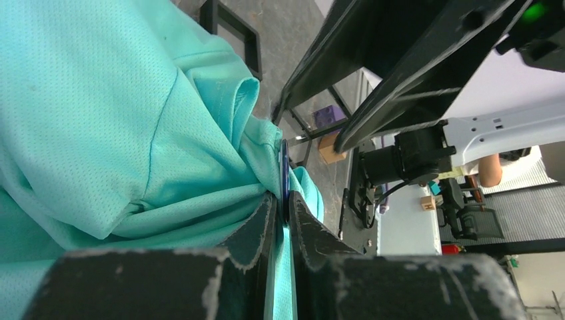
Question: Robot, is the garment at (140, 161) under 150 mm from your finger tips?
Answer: yes

